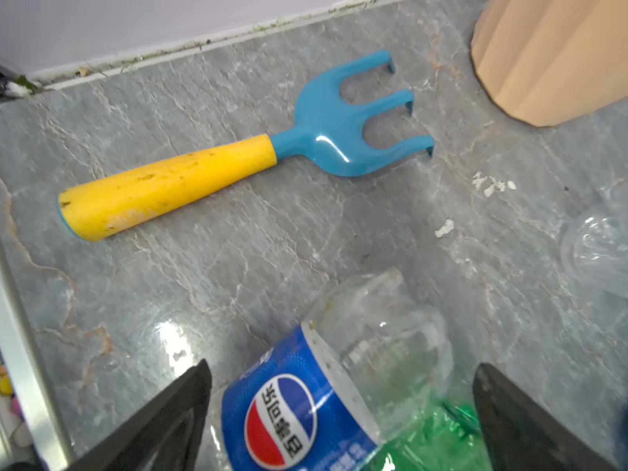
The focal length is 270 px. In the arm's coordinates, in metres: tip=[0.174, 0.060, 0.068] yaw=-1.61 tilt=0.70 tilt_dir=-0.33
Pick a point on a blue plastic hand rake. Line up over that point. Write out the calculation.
Blue plastic hand rake: pixel (320, 126)
Where the gripper would land: (329, 382)
Offset right in the image ≈ 0.002 m
Offset up in the image ≈ 0.119 m
Image right, in the arm's axes = (cos(yaw), sin(yaw)) = (cos(-1.61), sin(-1.61)) = (-0.039, -0.999)
Image up, in the arm's axes = (-sin(yaw), cos(yaw)) = (0.999, -0.039)
Move = offset right × image right + offset up × image up = 0.002 × (-0.039, -0.999) + 0.119 × (0.999, -0.039) = (0.119, -0.007) m
Target = tip + move = (0.174, 0.060) + (0.119, -0.007) = (0.293, 0.053) m
Length of the move = √(0.119² + (-0.007)²) = 0.119 m
Lined up to begin with (within 0.02 m)? 0.119 ≥ 0.02, so no
